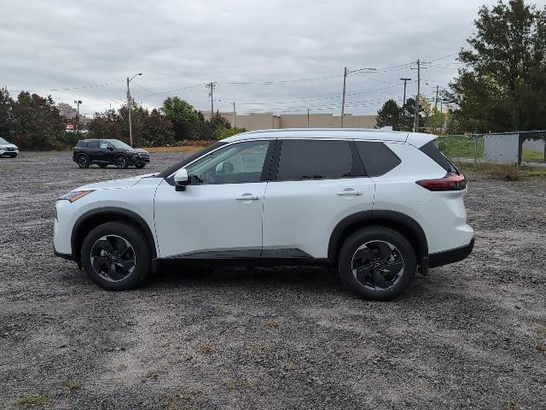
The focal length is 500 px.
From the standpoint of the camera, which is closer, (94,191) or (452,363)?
(452,363)

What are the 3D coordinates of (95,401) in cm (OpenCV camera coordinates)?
(-111, 123, 312)

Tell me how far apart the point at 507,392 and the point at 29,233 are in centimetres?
805

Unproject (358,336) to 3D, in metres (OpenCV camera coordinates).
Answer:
(0.71, 1.09, 4.16)

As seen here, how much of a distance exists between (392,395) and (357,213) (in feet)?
6.73

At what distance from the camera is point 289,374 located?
347 cm

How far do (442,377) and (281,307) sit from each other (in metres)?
1.82

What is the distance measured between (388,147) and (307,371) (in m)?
2.53

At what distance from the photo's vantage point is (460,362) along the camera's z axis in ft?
12.1

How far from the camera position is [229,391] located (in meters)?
3.24

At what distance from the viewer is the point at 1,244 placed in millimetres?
7848

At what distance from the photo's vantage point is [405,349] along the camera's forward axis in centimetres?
389

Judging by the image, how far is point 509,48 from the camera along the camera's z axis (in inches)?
1084

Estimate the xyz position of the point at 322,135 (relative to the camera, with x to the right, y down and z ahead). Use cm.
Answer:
(52, -72, 521)

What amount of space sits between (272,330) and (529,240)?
5.64 m

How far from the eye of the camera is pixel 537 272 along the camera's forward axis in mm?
6113

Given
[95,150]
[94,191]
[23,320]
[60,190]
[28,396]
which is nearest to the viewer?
[28,396]

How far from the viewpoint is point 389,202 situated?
4867mm

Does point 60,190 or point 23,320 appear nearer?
point 23,320

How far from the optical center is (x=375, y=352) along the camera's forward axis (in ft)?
12.6

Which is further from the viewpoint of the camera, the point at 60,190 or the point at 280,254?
the point at 60,190

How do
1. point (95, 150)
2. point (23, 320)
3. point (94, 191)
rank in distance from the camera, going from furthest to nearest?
point (95, 150) → point (94, 191) → point (23, 320)

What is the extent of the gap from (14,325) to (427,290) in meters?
4.10
